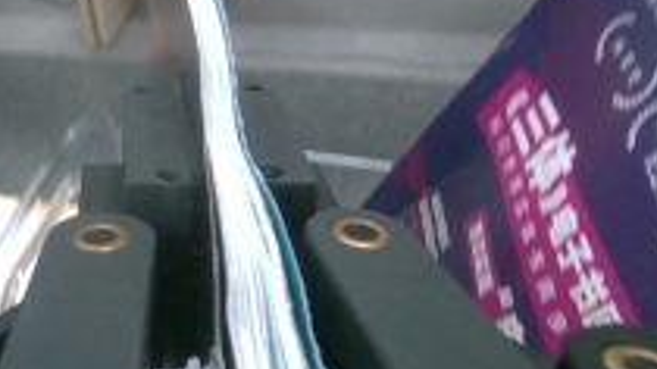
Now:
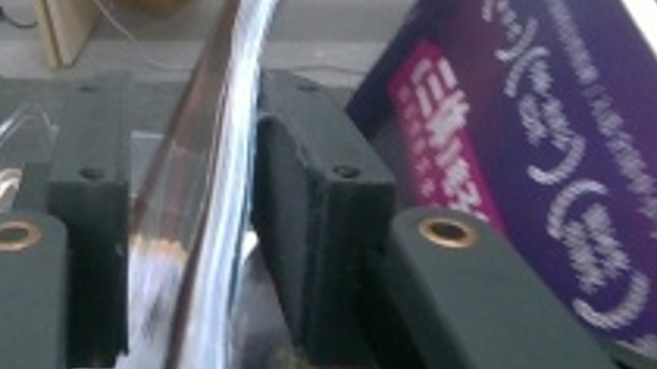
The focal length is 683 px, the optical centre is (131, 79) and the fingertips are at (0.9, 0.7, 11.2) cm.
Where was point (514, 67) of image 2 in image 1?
[636, 117]
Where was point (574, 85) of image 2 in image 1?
out of view
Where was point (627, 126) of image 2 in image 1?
out of view
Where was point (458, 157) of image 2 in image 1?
[565, 205]
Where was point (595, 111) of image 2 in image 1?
out of view
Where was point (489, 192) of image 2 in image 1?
[605, 250]
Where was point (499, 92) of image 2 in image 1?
[617, 142]
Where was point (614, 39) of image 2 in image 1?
out of view
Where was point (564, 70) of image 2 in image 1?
out of view
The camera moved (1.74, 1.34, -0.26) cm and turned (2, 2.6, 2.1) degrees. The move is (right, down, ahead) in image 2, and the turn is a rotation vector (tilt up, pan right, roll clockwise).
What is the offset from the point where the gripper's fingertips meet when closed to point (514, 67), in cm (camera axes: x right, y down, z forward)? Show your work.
Match in image 1: (636, 117)
Lens distortion: small
With the camera's turn undone = (636, 117) rotated by (-2, -2.6, -2.1) degrees = (592, 122)
Parallax in x = 592 − 514 = 78 px
Pixels from centre = 592 − 131 = 461 px
Depth = (focal length × move right − pixels from centre × move ahead) / parallax = (683 × 1.74 − 461 × (-0.26)) / 78 = (1188.42 − (-119.86)) / 78 = 1308.28 / 78 = 16.8 cm
Right of the camera = (x − centre x) × depth / focal length = (514 − 131) × 16.8 / 683 = 9.4 cm
Down from the camera = (y − centre y) × depth / focal length = (67 − 79) × 16.8 / 683 = -0.3 cm
Offset = (right, down, depth) − fingertips = (9.4, -0.3, 16.8) − (0.9, 0.7, 11.2) = (8.5, -1.0, 5.6) cm
Between the fingers? no
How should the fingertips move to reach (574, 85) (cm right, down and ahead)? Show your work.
Match in image 1: out of view, so can't triangulate
Depth ≈ 14.2 cm
Right of the camera = (x − centre x) × depth / focal length = (574 − 131) × 14.2 / 683 = 9.2 cm
Down from the camera = (y − centre y) × depth / focal length = (85 − 79) × 14.2 / 683 = 0.1 cm
Offset = (right, down, depth) − fingertips = (9.2, 0.1, 14.2) − (0.9, 0.7, 11.2) = (8.3, -0.6, 3.0) cm
Between the fingers? no
